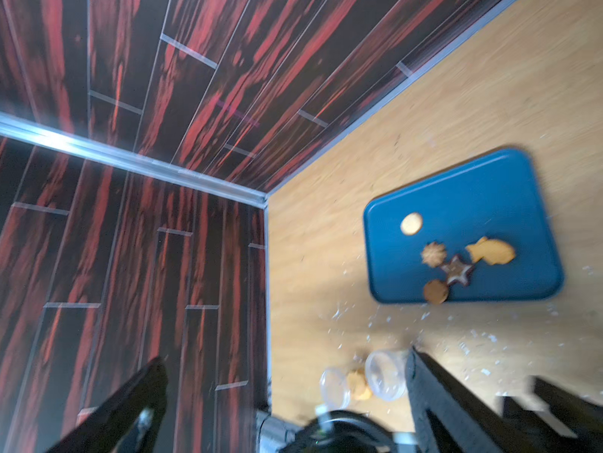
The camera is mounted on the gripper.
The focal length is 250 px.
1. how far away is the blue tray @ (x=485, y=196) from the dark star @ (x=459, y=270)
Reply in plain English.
Straight-line distance, the dark star @ (x=459, y=270) to the blue tray @ (x=485, y=196): 12.3 centimeters.
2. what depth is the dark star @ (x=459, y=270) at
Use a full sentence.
The scene depth at the dark star @ (x=459, y=270) is 44.8 centimeters.
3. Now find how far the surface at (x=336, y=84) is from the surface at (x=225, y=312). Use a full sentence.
The actual distance between the surface at (x=225, y=312) and the surface at (x=336, y=84) is close to 73.1 centimeters.
